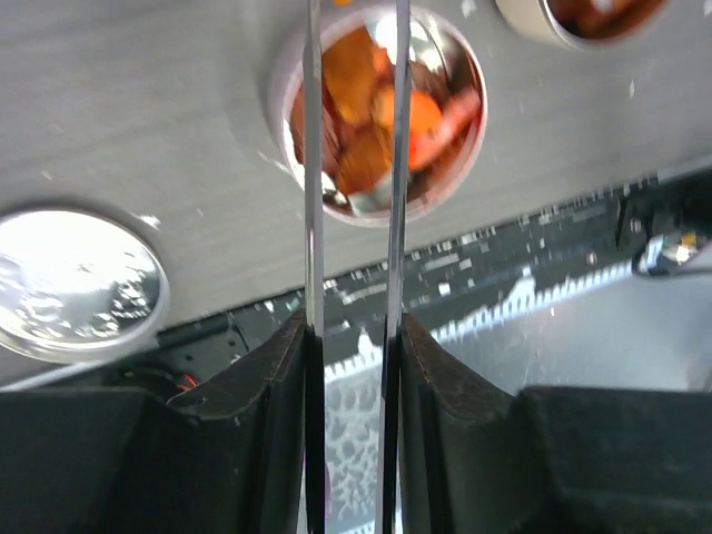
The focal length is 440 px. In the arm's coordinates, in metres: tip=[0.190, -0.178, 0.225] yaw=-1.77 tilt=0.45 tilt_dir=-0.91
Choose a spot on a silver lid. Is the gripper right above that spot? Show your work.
Silver lid: at (82, 284)
Spot straight below the gripper: (265, 148)
Error right in the picture ≈ -0.150 m
Error up in the picture ≈ -0.097 m
Picture right, in the arm's axes = (cos(yaw), sin(yaw)) = (cos(-1.77), sin(-1.77)) = (-0.198, -0.980)
Picture up, in the arm's axes = (-sin(yaw), cos(yaw)) = (0.980, -0.198)
Move = error right · picture right + error up · picture up = -0.150 · (-0.198, -0.980) + (-0.097) · (0.980, -0.198) = (-0.065, 0.166) m
New position = tip + move = (0.190, -0.178) + (-0.065, 0.166) = (0.125, -0.012) m
Length of the move = √((-0.065)² + 0.166²) = 0.178 m
Lined up (within 0.02 m)? 0.178 ≥ 0.02, so no
